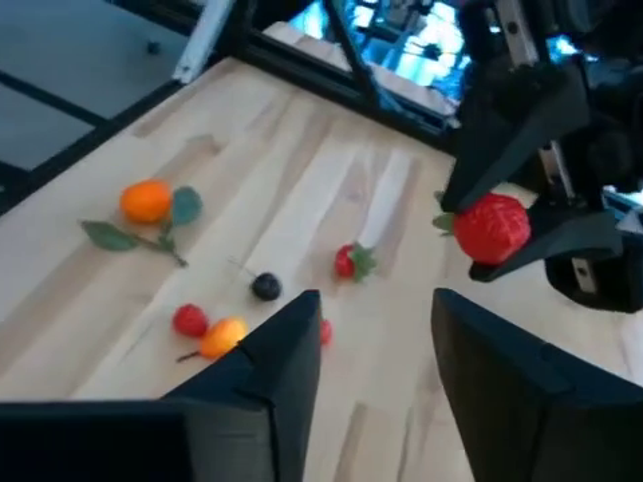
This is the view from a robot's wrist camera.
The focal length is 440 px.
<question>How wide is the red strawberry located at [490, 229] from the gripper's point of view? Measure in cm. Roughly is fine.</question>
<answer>Approximately 3 centimeters.</answer>
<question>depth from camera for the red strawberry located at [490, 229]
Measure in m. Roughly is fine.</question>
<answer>Approximately 0.18 meters.</answer>
